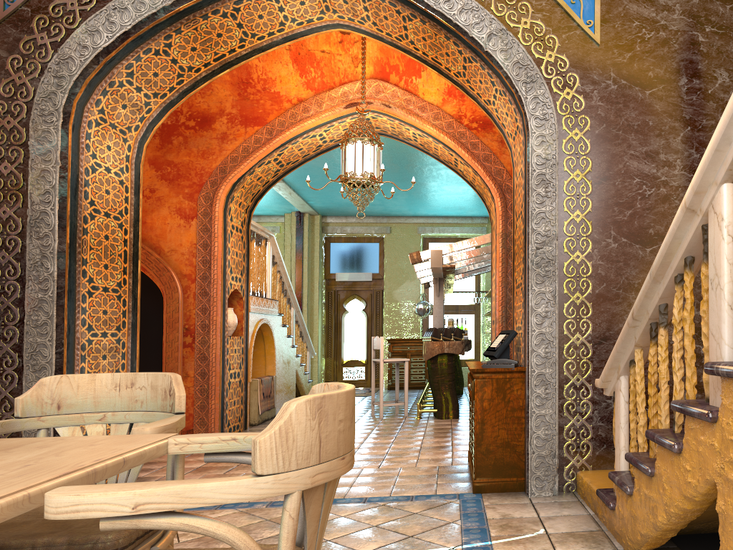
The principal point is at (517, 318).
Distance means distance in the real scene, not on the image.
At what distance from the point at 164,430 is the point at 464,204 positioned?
12687 mm

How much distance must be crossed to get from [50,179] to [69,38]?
1091mm

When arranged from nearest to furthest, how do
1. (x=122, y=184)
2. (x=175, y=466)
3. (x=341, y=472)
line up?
(x=341, y=472) < (x=175, y=466) < (x=122, y=184)

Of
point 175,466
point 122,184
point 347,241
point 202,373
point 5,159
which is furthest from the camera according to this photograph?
point 347,241

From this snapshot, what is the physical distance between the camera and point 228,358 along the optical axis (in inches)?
322

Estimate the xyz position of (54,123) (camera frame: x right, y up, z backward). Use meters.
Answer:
(-3.51, 1.48, -4.62)

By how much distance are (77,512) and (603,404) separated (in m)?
4.24

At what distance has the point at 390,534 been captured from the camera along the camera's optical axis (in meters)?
4.04

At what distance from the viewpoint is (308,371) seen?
1324 centimetres

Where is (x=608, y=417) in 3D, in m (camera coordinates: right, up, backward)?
(0.81, -0.83, -5.11)

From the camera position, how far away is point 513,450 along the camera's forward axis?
5101 mm

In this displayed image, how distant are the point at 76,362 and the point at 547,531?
3944 mm

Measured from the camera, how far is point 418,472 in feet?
19.3

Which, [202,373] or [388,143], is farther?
[388,143]

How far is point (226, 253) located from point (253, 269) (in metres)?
1.47

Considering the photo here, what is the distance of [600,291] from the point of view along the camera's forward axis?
202 inches

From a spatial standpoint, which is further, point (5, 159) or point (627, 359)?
point (5, 159)

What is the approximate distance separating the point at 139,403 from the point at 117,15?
373 cm

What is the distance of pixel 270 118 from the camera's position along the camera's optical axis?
26.2 feet

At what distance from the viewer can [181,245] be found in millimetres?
7846

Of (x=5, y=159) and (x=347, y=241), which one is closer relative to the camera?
(x=5, y=159)

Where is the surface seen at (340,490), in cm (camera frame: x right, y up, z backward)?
(-146, -147, -524)

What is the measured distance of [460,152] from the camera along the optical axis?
8.21m
